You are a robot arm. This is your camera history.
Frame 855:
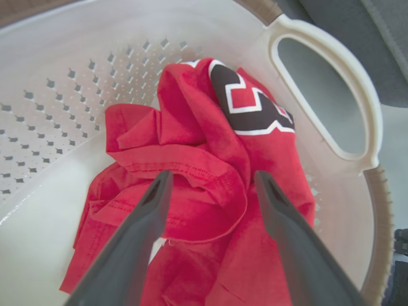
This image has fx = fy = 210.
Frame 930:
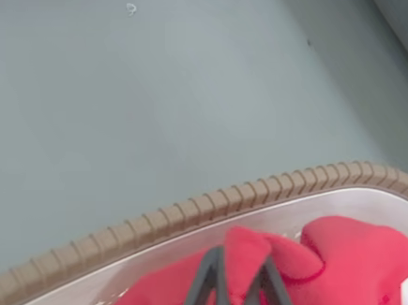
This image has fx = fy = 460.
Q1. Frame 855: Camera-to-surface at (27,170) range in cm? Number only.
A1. 16.9

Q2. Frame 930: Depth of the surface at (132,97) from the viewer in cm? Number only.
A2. 39.3

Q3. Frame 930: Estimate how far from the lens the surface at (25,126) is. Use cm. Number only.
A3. 34.5

